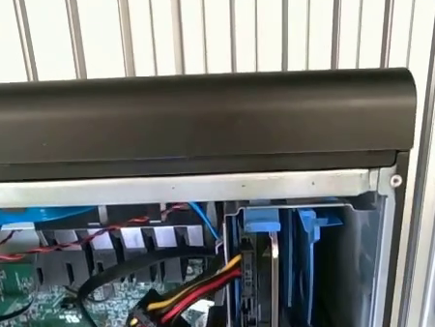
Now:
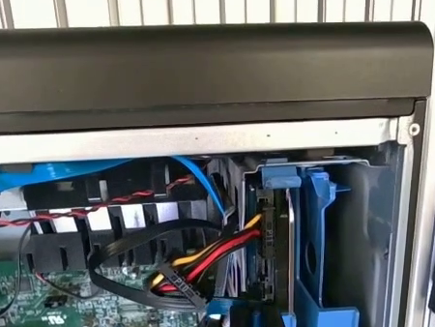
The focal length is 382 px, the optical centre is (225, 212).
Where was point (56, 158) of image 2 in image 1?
[46, 203]
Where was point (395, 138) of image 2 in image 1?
[376, 189]
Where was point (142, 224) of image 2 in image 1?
[142, 245]
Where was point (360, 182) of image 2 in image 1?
[353, 217]
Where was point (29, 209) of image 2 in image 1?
[36, 229]
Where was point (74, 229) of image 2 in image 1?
[79, 248]
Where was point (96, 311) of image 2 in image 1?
[108, 312]
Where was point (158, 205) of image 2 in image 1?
[155, 229]
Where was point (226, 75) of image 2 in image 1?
[201, 129]
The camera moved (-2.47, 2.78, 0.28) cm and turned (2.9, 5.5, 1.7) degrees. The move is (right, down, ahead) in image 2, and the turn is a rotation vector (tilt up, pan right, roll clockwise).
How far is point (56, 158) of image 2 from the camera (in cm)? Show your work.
Same point in image 1: (46, 203)
Lens distortion: small
Without the rotation = (46, 203) rotated by (-2.9, -5.5, -1.7) degrees = (-1, 229)
Disparity in y = 229 − 158 = 71 px
Pixels from centre = 229 − 212 = 17 px
Depth = (focal length × move down − pixels from centre × move ahead) / disparity = (382 × 2.78 − 17 × 0.28) / 71 = (1061.96 − 4.76) / 71 = 1057.2 / 71 = 14.9 cm
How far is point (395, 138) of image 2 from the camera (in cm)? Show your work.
Same point in image 1: (376, 189)
Lens distortion: small
Without the rotation = (376, 189) rotated by (-2.9, -5.5, -1.7) degrees = (334, 205)
Disparity in y = 205 − 138 = 67 px
Pixels from centre = 205 − 212 = -7 px
Depth = (focal length × move down − pixels from centre × move ahead) / disparity = (382 × 2.78 − (-7) × 0.28) / 67 = (1061.96 − (-1.96)) / 67 = 1063.92 / 67 = 15.9 cm
